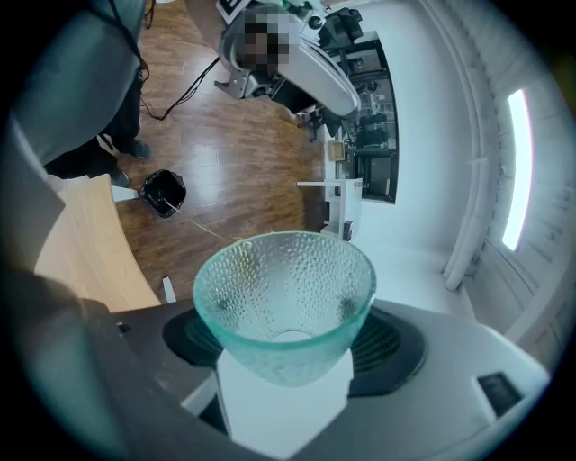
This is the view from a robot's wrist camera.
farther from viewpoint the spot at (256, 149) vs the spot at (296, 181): spot at (296, 181)
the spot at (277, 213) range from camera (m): 1.78
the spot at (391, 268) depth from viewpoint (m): 1.64
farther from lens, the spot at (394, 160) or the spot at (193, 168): spot at (394, 160)
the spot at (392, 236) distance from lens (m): 2.05
